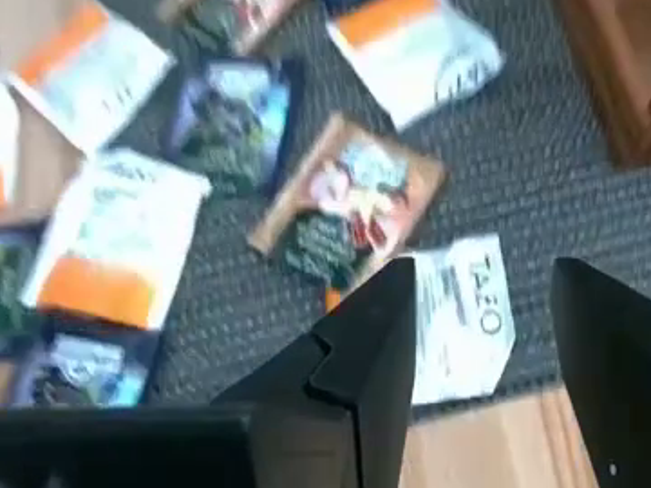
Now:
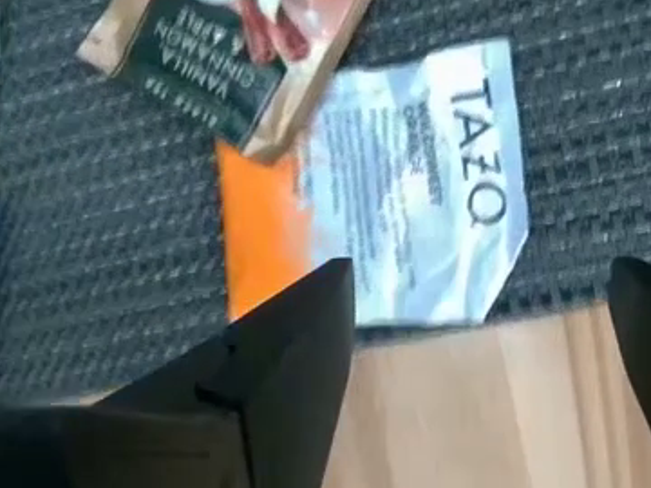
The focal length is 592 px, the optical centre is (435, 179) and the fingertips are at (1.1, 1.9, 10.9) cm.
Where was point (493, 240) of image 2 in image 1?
[495, 344]
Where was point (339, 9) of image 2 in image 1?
[404, 219]
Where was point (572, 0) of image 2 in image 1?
[528, 216]
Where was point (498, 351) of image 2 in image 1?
[500, 420]
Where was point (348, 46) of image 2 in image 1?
[408, 239]
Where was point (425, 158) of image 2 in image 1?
[455, 297]
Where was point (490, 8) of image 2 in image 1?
[486, 220]
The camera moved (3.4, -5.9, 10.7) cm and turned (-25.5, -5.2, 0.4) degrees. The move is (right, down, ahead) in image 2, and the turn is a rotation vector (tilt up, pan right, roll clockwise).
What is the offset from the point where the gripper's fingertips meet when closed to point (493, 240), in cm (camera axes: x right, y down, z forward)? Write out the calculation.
In image 1: (495, 344)
Lens distortion: small
Without the rotation = (495, 344) rotated by (25.5, 5.2, -0.4) degrees = (549, 75)
Disparity in y = 75 − 240 = -165 px
Pixels from centre = 75 − 179 = -104 px
Depth = (focal length × move down − pixels from centre × move ahead) ÷ disparity = (592 × (-5.9) − (-104) × 10.7) ÷ (-165) = (-3492.8 − (-1112.8)) ÷ (-165) = -2380 ÷ (-165) = 14.4 cm
Right of the camera = (x − centre x) × depth ÷ focal length = (493 − 435) × 14.4 ÷ 592 = 1.4 cm
Down from the camera = (y − centre y) × depth ÷ focal length = (240 − 179) × 14.4 ÷ 592 = 1.5 cm
Offset = (right, down, depth) − fingertips = (1.4, 1.5, 14.4) − (1.1, 1.9, 10.9) = (0.3, -0.4, 3.5) cm
If I closed now, would that point be between the fingertips? no
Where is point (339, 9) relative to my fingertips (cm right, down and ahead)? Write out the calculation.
In image 1: (404, 219)
Lens distortion: small
Without the rotation = (404, 219) rotated by (25.5, 5.2, -0.4) degrees = (458, -56)
Disparity in x = 458 − 339 = 119 px
Pixels from centre = 458 − 435 = 23 px
Depth = (focal length × move right − pixels from centre × move ahead) ÷ disparity = (592 × 3.4 − 23 × 10.7) ÷ 119 = (2012.8 − 246.1) ÷ 119 = 1766.7 ÷ 119 = 14.8 cm
Right of the camera = (x − centre x) × depth ÷ focal length = (339 − 435) × 14.8 ÷ 592 = -2.4 cm
Down from the camera = (y − centre y) × depth ÷ focal length = (9 − 179) × 14.8 ÷ 592 = -4.2 cm
Offset = (right, down, depth) − fingertips = (-2.4, -4.2, 14.8) − (1.1, 1.9, 10.9) = (-3.5, -6.1, 3.9) cm
If I closed now, would that point be between the fingertips? no
